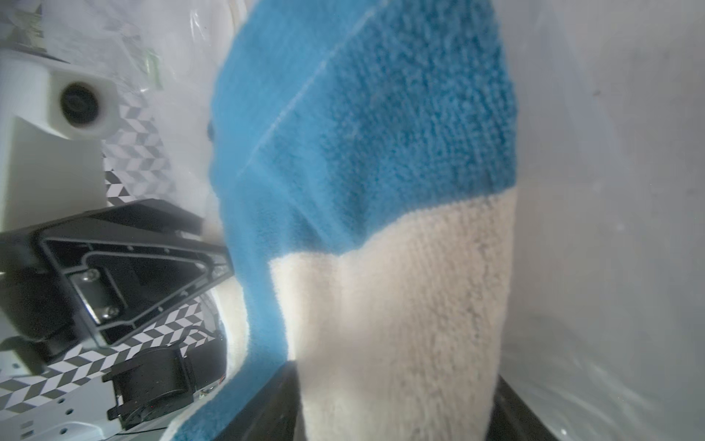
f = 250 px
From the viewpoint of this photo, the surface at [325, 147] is 62 millimetres away.
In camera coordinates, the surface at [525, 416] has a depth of 62 millimetres.
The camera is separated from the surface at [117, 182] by 511 millimetres.
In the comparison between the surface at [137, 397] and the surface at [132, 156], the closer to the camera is the surface at [137, 397].
